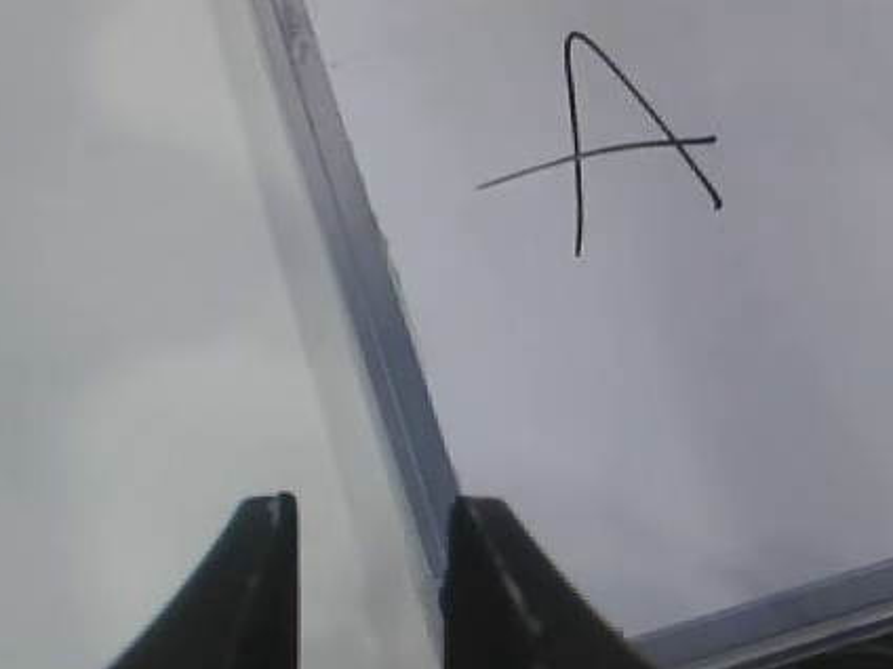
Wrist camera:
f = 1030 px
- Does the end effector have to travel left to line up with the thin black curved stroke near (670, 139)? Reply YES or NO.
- NO
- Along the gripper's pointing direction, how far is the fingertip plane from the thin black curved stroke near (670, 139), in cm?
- about 26.5 cm
